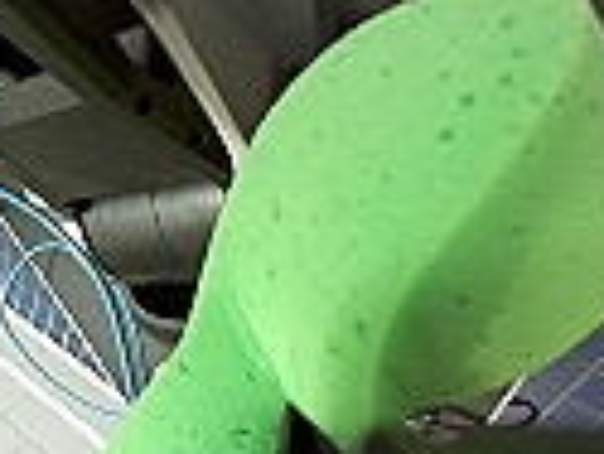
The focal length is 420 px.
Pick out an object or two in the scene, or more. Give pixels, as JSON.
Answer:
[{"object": "sponge", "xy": [422, 229]}]

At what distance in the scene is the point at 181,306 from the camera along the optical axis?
1.186 ft

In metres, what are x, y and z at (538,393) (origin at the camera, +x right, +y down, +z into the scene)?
(0.332, 0.237, 0.639)

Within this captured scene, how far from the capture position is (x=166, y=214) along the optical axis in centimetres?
24.8

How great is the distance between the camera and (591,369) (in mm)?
612

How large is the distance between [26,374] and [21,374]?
0.011 metres

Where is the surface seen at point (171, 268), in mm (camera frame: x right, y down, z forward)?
(-86, 27, 268)

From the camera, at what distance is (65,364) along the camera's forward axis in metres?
0.906

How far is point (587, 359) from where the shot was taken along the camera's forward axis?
2.000 ft

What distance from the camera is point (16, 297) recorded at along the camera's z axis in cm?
94.1

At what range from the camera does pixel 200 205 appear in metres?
0.241

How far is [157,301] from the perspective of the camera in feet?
1.196

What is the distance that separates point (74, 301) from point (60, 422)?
568 mm

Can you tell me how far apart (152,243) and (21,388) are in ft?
2.676
